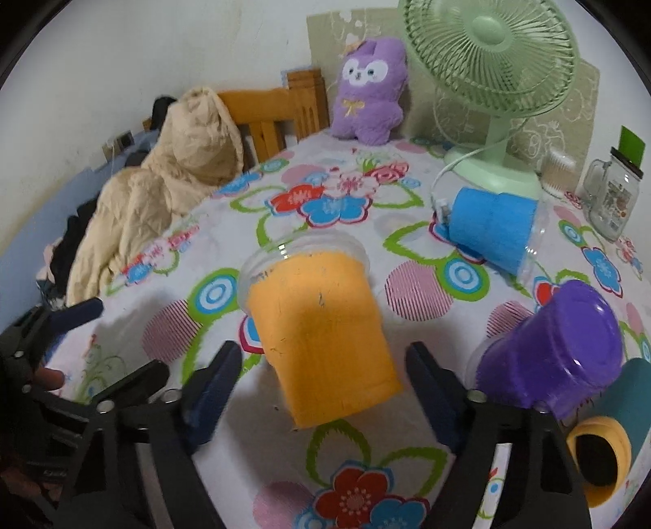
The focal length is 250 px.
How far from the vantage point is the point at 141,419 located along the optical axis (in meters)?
0.057

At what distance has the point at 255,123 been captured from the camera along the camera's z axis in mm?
566

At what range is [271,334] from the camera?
107 millimetres

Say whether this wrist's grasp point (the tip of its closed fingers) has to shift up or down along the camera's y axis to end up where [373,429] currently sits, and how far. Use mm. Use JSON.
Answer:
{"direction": "down", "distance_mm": 48}

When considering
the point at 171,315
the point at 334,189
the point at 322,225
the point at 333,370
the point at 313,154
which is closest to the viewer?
the point at 333,370

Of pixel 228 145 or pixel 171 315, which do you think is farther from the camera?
pixel 228 145

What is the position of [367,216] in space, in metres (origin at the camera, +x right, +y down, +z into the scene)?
(0.045, -0.063, 0.247)

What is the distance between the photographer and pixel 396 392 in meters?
0.097

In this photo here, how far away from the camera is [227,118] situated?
56.5 centimetres

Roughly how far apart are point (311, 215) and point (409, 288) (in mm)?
132

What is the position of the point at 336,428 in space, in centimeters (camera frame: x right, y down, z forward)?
(0.7, 8.4, 12.3)

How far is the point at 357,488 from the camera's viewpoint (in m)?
0.097

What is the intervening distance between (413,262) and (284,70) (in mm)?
577

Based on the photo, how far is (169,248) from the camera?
0.251m

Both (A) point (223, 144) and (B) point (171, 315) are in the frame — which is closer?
(B) point (171, 315)

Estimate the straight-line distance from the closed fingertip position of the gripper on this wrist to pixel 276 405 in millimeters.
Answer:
49

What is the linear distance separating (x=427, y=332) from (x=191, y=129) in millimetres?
643

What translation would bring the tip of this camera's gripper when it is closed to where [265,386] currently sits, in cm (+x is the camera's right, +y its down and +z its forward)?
(-3.7, 3.1, 1.4)

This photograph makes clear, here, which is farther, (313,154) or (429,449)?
(313,154)

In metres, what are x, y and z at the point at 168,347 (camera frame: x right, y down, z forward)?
(-0.123, 0.054, 0.166)

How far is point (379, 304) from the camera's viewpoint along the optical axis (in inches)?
6.90

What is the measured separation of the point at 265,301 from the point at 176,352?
11.1cm

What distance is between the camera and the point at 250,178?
1.138 feet

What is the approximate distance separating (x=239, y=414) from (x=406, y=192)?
27.9 centimetres

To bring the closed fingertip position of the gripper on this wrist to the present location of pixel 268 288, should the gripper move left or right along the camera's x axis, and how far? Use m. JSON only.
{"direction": "left", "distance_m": 0.026}

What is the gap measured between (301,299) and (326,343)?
0.021m

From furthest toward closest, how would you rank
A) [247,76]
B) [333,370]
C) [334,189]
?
[247,76] → [334,189] → [333,370]
